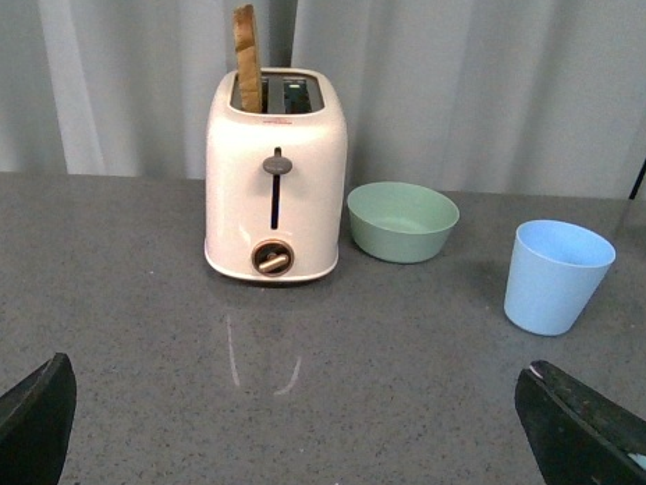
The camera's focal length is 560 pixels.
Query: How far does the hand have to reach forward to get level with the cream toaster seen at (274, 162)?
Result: 36.6 centimetres
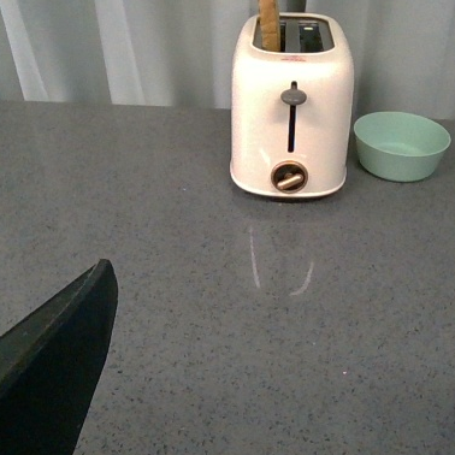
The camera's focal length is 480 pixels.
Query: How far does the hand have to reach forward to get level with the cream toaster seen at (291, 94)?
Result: 36.4 centimetres
